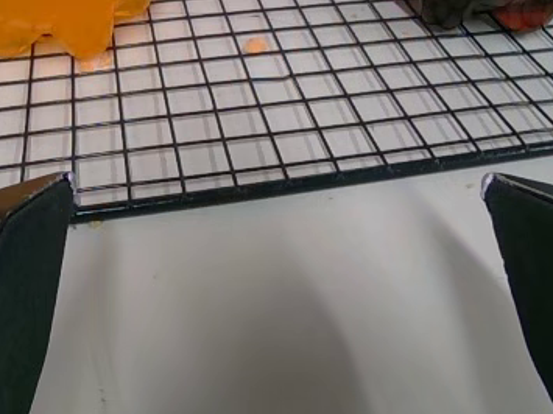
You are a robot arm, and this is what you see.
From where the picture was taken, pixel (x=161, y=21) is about 20.5 cm away.
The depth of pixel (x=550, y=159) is 16.7 cm.
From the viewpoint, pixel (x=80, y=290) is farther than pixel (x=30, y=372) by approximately 5.1 cm.
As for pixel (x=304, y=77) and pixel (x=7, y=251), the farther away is pixel (x=304, y=77).
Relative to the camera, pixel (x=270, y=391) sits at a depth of 11.9 cm.
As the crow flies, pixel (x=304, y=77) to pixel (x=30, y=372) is 13.0 cm.
